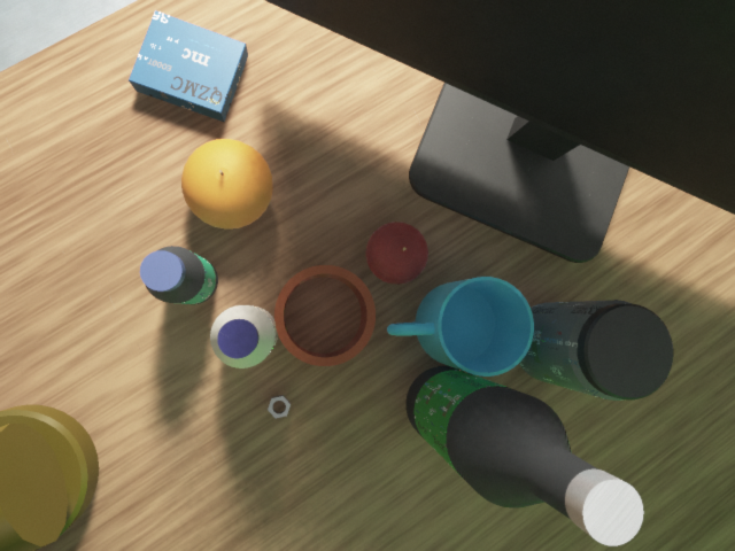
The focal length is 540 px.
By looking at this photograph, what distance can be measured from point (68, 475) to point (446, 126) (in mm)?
479

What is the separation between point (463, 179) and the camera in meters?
0.558

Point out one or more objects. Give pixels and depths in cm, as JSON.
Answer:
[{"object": "jar", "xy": [600, 348], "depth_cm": 42.3}, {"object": "bottle", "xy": [178, 276], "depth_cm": 40.3}]

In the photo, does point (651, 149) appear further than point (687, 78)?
Yes

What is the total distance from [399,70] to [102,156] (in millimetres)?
308

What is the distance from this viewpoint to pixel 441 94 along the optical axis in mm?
561

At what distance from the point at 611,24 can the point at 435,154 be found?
0.236 meters

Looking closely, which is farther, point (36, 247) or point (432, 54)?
point (36, 247)

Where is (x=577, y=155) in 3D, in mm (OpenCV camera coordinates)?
(222, -127, 575)

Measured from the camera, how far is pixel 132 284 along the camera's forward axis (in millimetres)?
519

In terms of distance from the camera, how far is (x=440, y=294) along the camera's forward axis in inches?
19.52

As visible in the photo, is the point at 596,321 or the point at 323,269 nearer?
the point at 596,321

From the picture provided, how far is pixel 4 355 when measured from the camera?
50.1cm

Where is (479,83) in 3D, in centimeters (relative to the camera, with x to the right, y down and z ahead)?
(9.5, -16.3, 46.1)

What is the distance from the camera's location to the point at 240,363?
438mm

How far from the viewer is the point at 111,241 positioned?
1.705 feet

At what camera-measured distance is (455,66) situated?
450 millimetres

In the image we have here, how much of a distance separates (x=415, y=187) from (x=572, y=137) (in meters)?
0.154
